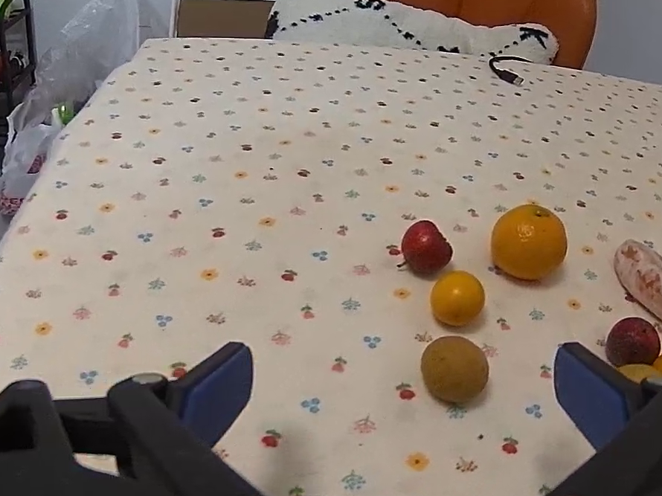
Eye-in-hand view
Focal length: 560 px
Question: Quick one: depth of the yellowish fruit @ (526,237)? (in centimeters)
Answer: 26.6 cm.

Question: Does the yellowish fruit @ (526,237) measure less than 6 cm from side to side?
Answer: Yep.

